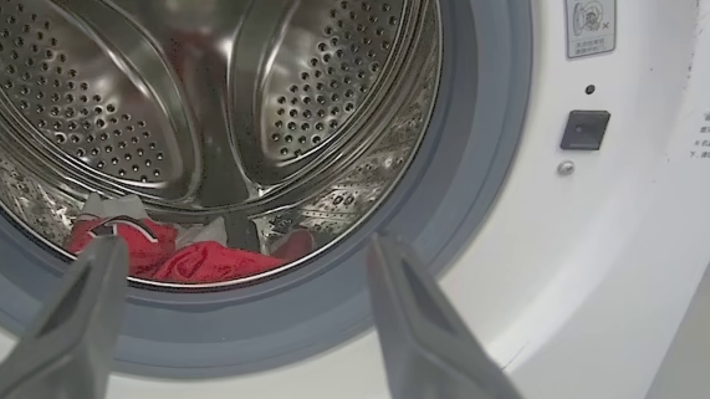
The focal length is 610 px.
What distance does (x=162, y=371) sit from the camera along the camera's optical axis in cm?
37.3

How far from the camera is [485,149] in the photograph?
1.149 feet

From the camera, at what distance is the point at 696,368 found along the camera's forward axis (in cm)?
96.3

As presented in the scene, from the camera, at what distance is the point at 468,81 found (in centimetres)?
35.0

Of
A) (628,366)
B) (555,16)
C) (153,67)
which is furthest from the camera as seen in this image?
(153,67)

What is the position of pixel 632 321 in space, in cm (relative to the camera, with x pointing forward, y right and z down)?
(41.2, 17.3, 7.8)

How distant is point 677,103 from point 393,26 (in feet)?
1.42

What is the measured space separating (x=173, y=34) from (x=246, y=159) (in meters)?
0.18

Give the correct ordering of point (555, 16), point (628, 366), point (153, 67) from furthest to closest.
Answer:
1. point (153, 67)
2. point (628, 366)
3. point (555, 16)

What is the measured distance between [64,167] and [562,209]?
1.875ft

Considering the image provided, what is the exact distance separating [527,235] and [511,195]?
0.03 meters

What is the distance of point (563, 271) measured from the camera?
398 mm

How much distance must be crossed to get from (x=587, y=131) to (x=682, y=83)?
49mm

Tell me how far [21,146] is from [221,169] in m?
0.24

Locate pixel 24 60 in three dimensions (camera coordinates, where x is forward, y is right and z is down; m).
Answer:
(0.642, -0.370, -0.158)

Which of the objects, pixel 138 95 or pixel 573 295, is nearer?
pixel 573 295

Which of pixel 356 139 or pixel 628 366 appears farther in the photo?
pixel 356 139

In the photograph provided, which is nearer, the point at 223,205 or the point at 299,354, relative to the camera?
the point at 299,354

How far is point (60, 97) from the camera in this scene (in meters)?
0.67

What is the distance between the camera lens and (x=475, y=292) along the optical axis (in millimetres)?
400

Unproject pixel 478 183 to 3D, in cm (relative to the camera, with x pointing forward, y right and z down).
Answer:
(35.9, 6.8, -0.9)

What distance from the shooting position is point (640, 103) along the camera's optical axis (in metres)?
0.36

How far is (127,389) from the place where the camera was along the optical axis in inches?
14.76
